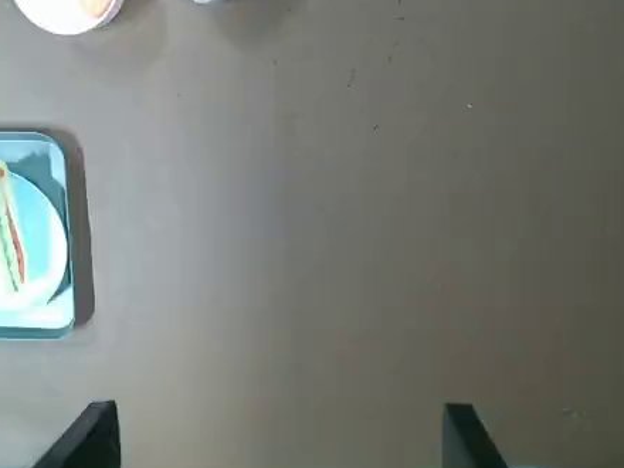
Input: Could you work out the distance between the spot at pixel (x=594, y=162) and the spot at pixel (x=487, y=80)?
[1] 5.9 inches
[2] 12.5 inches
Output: 1
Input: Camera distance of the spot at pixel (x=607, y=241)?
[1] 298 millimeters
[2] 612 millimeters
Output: 2
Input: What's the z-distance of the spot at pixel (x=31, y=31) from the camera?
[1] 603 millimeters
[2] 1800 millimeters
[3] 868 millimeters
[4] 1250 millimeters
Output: 1
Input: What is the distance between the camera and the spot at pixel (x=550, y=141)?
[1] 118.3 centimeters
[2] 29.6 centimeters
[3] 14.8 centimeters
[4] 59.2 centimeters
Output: 4
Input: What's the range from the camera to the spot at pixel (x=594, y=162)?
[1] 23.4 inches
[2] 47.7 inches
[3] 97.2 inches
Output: 1
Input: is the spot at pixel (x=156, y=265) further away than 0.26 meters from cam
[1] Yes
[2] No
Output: 1
